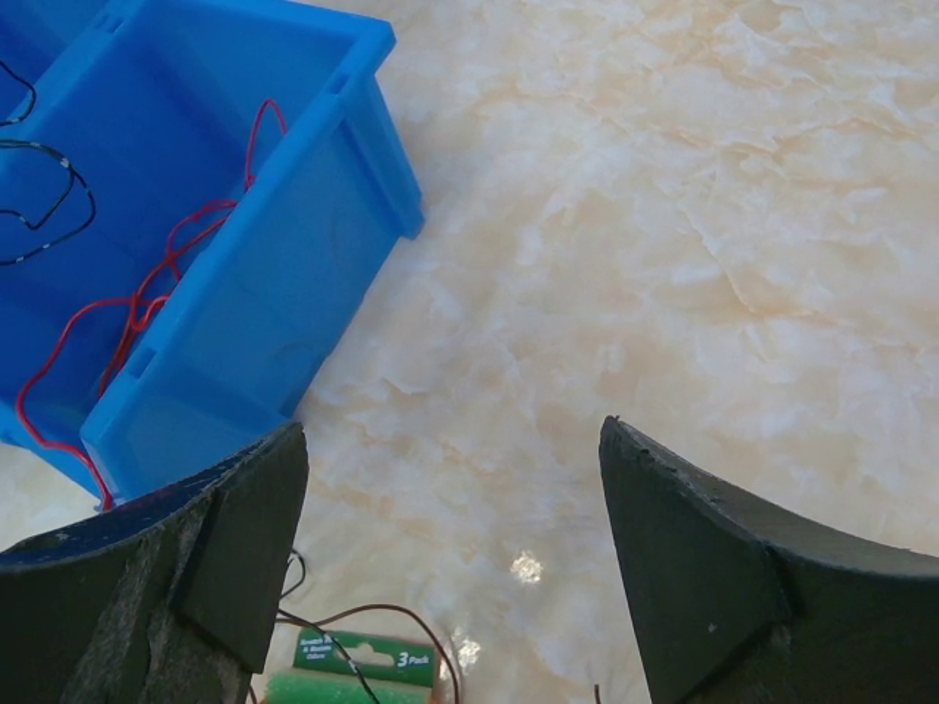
| jaw tip to the blue bin near (151,99) distance | 27.9 centimeters |
